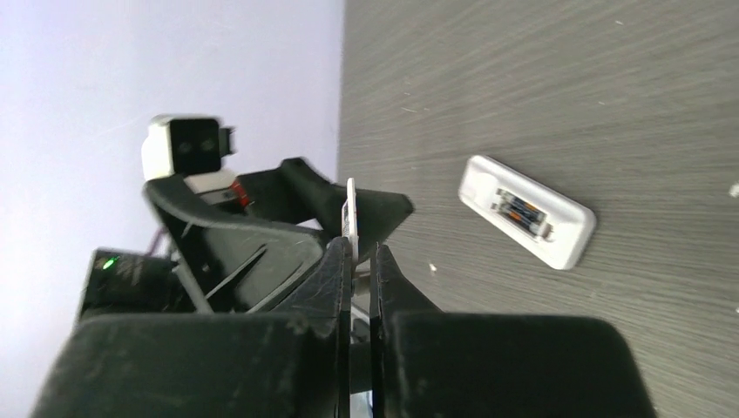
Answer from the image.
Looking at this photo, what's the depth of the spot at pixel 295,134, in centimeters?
Approx. 75cm.

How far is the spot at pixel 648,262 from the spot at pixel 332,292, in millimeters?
Approx. 229mm.

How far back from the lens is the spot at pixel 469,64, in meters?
Approx. 0.39m.

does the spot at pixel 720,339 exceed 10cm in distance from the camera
Yep.

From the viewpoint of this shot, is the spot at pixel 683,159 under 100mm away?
Nope.

